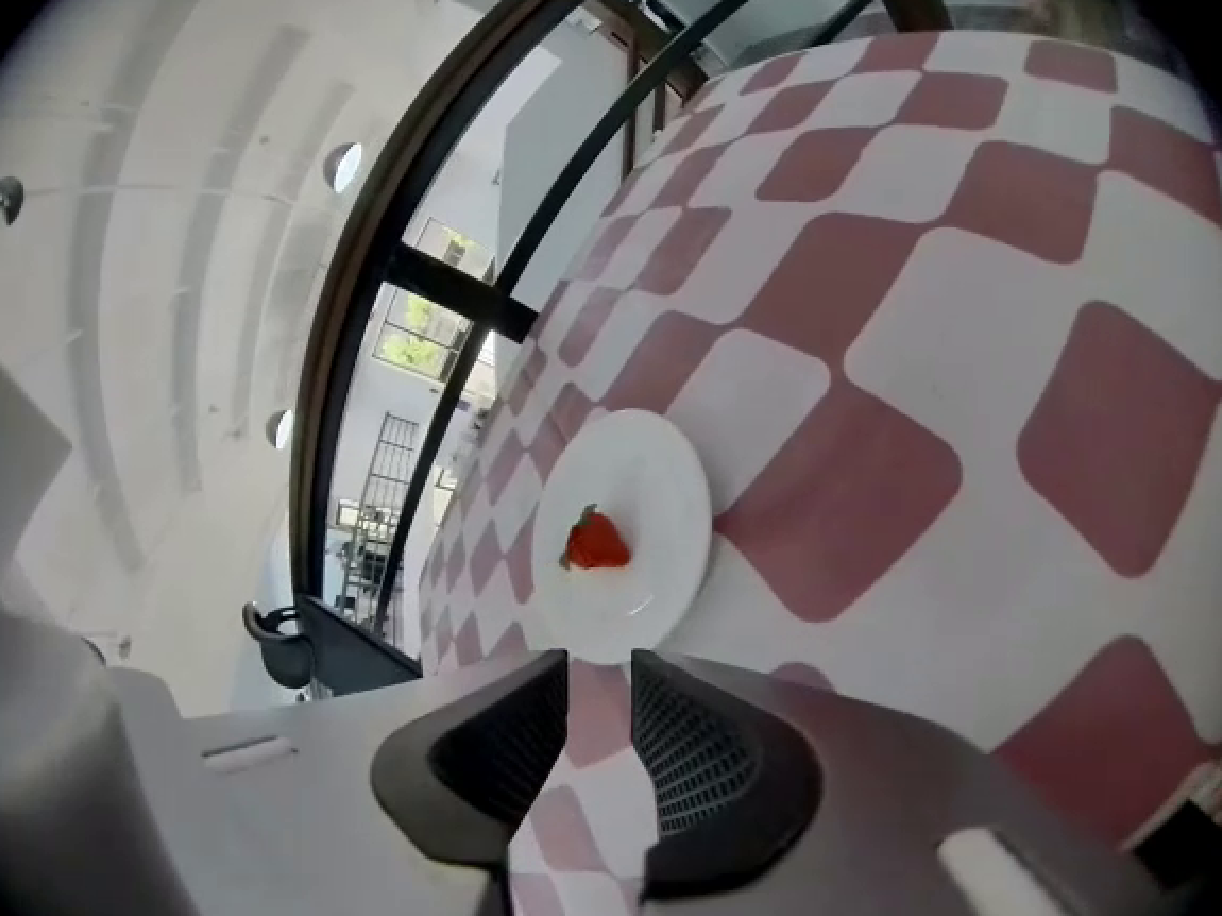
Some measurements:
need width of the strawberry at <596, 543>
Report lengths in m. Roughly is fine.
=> 0.03 metres wide.
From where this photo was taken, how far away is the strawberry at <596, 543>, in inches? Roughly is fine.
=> The strawberry at <596, 543> sits about 7 inches away.
